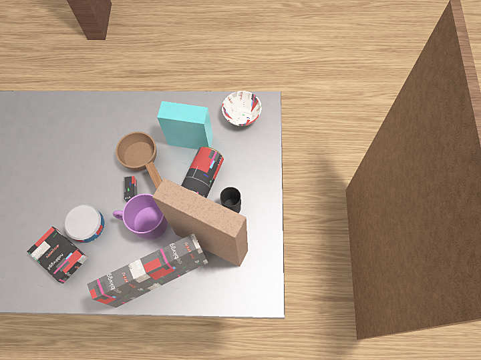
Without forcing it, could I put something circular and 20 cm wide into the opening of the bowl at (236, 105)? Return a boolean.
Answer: False
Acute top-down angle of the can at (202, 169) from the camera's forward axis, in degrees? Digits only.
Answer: 26
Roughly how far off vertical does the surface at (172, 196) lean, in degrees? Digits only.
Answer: 90
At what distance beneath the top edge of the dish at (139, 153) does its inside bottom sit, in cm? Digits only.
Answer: 4
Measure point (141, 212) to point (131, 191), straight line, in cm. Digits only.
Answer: 5
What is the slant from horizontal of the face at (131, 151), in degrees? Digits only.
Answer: 0
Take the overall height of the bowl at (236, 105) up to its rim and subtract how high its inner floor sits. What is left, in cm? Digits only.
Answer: 4
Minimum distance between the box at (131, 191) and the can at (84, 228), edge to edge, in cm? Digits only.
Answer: 6
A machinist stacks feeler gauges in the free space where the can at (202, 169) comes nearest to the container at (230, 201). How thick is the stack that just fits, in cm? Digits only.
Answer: 4
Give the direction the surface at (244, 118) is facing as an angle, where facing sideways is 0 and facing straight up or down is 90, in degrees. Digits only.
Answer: 90
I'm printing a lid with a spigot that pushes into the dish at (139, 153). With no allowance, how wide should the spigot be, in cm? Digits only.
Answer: 9
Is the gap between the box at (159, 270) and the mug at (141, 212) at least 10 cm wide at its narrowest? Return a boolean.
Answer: False
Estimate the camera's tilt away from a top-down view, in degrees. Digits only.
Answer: 22
